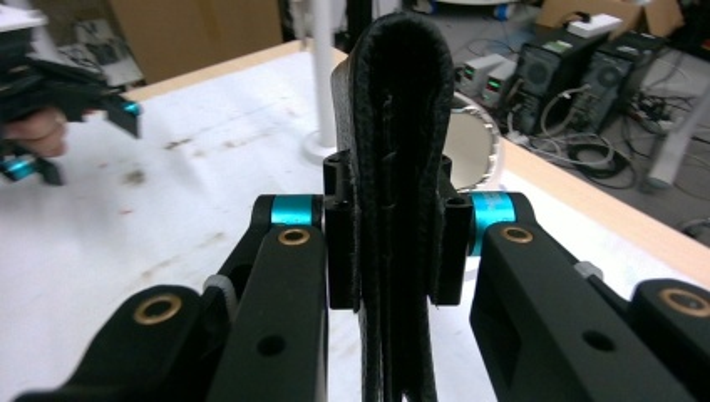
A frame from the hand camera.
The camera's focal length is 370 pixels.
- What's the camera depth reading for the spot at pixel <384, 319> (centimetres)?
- Around 9.2 cm.
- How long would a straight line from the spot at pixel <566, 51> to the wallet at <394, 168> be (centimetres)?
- Around 153.5 cm.
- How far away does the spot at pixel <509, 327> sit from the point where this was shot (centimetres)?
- Around 6.7 cm.
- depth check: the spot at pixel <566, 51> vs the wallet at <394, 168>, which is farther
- The spot at pixel <566, 51>.
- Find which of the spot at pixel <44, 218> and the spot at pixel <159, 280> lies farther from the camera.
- The spot at pixel <44, 218>.
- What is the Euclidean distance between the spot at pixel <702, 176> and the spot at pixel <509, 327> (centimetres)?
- Around 179.1 cm.
